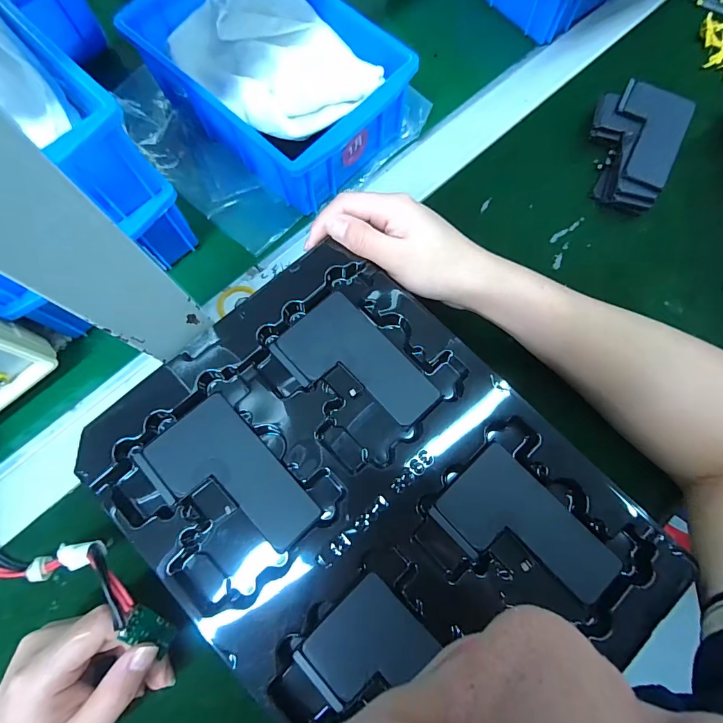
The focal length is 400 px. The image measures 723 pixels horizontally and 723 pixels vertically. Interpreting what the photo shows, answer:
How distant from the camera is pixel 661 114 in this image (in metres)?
0.336

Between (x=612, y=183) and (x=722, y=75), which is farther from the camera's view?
(x=722, y=75)

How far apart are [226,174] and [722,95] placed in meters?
0.452

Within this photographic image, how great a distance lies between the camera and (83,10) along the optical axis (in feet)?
1.215

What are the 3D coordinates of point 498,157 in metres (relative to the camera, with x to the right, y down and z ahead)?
(0.121, -0.176, 0.356)

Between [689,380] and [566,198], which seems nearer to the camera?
[689,380]

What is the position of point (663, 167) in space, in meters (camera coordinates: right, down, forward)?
(0.244, -0.155, 0.323)

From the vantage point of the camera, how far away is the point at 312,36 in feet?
1.099

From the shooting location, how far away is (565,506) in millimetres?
221

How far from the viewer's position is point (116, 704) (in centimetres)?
19.8

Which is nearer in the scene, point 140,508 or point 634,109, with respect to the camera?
point 140,508

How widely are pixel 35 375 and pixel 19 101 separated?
169 mm

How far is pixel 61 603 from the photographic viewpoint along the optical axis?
26.2cm

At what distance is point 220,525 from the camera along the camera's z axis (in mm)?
219

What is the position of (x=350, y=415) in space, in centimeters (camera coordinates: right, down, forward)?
(-0.6, 3.4, 24.0)

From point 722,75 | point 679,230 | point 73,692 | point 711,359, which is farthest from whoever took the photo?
point 722,75

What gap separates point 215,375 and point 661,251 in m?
0.360

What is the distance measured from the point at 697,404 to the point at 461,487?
14.3 cm

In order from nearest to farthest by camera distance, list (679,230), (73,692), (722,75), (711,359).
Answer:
(73,692) < (711,359) < (679,230) < (722,75)

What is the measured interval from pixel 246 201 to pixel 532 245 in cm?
24.2

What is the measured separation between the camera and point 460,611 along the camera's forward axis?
206 millimetres

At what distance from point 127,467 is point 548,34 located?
0.501m

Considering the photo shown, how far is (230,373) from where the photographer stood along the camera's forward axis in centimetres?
24.4
